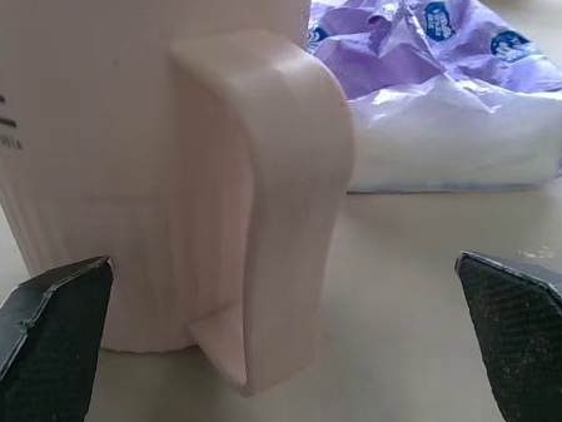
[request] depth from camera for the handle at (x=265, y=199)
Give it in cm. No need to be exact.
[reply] 8 cm
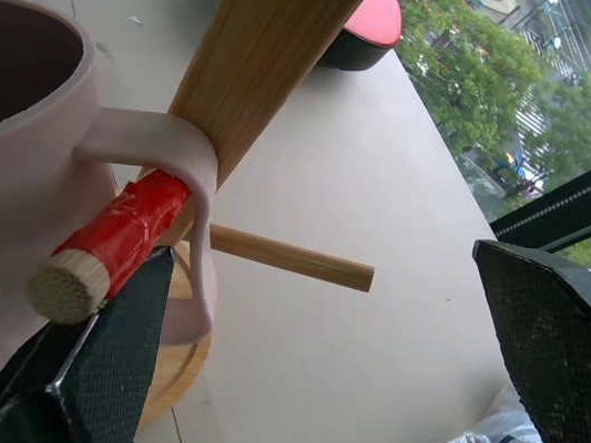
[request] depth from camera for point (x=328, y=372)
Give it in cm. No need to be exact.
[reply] 26 cm
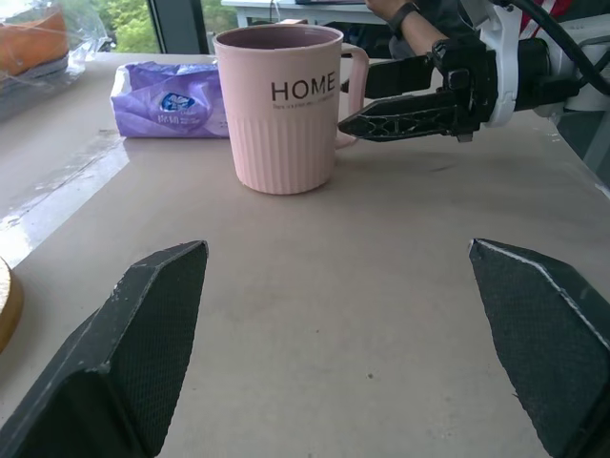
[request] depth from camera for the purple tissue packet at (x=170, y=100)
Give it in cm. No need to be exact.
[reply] 33 cm
